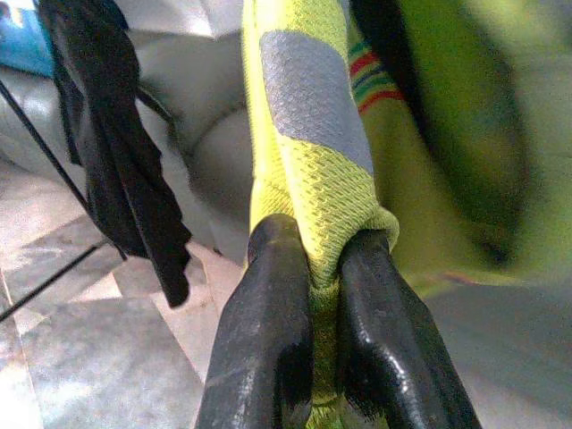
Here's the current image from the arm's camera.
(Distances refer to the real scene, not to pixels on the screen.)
Checking: how far is point x=12, y=410 from point x=289, y=92?
Around 38.6 in.
Depth of point x=323, y=282 from the viewer?
Around 2.8 in.
distance camera point x=289, y=92
Around 3.0 in.
Can you tell how far point x=371, y=201 is from the camera?
Around 2.9 in.
Which object has the greater depth, point x=329, y=81 or point x=12, y=410?
Point x=12, y=410.
Determine the distance from point x=371, y=201 to point x=281, y=113.
Around 1.0 in.
